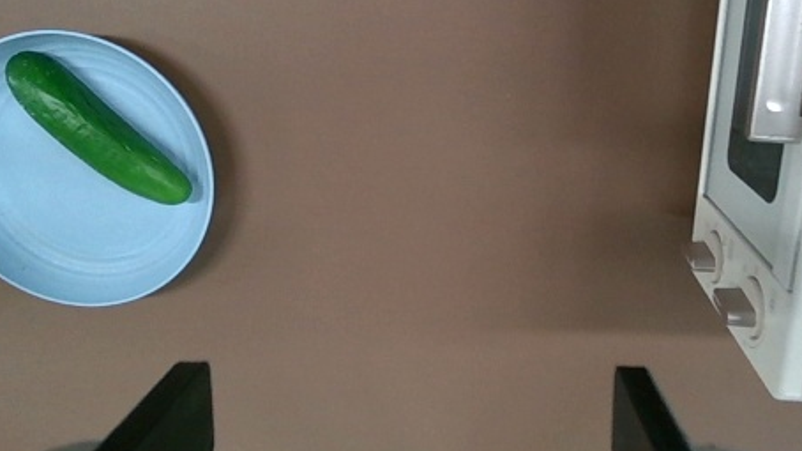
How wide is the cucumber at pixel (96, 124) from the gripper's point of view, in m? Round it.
0.04 metres
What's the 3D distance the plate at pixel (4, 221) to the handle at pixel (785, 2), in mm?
601 millimetres
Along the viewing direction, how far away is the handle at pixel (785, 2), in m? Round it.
0.34 metres
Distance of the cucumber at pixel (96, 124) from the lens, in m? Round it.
0.51 metres
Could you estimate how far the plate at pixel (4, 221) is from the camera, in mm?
557 millimetres
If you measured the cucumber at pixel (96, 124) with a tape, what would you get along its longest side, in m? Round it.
0.16 metres
